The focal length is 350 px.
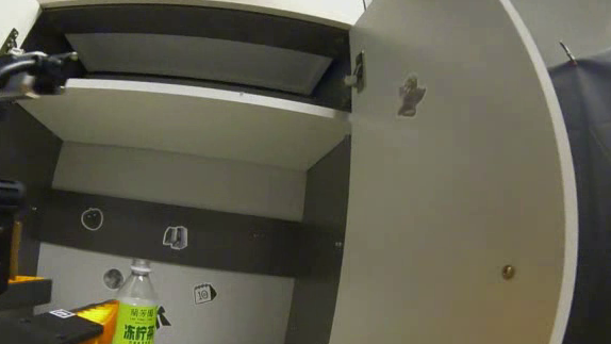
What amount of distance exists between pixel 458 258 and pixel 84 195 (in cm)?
56.2

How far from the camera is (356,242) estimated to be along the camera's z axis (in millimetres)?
343

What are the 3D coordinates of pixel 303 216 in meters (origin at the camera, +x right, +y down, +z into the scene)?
(-0.002, 0.087, 0.586)

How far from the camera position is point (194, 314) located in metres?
0.493

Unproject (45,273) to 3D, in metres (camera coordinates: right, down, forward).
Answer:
(-0.439, 0.187, 0.432)

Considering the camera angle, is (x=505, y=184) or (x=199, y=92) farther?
(x=199, y=92)

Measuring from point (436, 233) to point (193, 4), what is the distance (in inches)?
17.14

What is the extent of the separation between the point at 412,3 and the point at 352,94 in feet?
0.551

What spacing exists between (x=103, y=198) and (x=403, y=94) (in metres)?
0.494

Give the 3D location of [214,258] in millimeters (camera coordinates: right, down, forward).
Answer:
(-148, 161, 531)

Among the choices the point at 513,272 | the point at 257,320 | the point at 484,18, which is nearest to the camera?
the point at 513,272

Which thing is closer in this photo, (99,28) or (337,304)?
(337,304)

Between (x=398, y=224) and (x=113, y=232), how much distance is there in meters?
0.455

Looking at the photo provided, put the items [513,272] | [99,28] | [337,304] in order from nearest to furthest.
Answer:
1. [513,272]
2. [337,304]
3. [99,28]

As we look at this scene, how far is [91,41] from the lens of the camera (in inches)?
18.53

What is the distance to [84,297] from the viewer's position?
44.2 cm

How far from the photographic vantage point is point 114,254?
48.2cm

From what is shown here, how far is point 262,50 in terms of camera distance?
53.9 cm

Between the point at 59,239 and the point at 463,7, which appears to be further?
the point at 59,239

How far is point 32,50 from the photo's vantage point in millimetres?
351

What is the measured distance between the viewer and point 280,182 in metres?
0.605

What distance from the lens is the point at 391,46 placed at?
33.6cm

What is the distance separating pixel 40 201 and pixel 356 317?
0.539m
